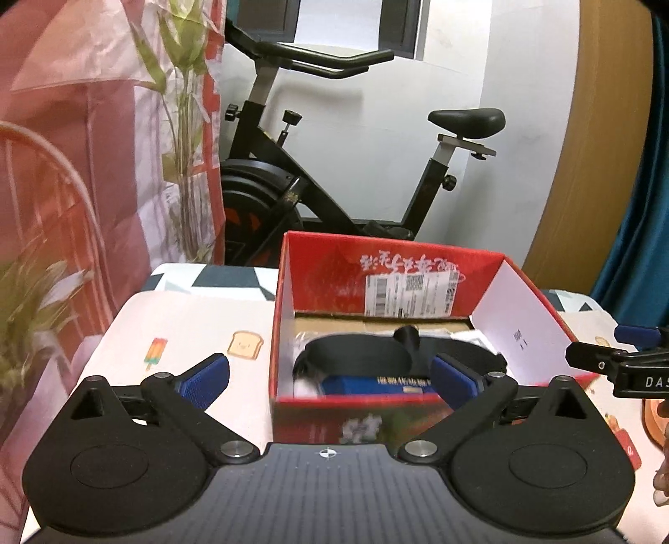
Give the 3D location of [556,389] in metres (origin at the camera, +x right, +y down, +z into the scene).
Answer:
(0.071, 0.033, 0.075)

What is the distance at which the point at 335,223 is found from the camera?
3.216 feet

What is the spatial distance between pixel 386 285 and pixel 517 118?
85.3 centimetres

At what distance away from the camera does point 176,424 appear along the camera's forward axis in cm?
6.8

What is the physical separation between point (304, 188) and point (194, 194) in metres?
0.375

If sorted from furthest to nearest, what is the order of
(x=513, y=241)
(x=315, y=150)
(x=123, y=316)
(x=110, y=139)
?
(x=315, y=150)
(x=513, y=241)
(x=123, y=316)
(x=110, y=139)

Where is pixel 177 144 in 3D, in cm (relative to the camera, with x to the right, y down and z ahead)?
(-28.2, -25.9, 49.6)

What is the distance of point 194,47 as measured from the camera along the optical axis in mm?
435

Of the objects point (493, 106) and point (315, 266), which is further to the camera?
point (493, 106)

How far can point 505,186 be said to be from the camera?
0.888 m

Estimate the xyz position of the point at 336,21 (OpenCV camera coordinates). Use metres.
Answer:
(0.030, -1.038, 0.921)

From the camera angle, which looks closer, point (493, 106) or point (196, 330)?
point (196, 330)

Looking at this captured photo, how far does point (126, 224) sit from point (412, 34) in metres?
1.274

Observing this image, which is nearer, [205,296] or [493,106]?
[205,296]

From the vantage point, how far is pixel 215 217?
29.59 inches

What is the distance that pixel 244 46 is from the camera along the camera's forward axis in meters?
0.600

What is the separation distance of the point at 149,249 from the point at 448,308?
0.483 meters

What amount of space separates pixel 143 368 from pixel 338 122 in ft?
3.417

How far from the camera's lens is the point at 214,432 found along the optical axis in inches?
2.58

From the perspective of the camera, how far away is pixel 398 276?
0.394 meters

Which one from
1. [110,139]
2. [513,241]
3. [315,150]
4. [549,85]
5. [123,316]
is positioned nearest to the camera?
[110,139]

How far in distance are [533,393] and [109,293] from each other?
46.0 centimetres

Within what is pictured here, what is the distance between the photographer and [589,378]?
0.206 meters
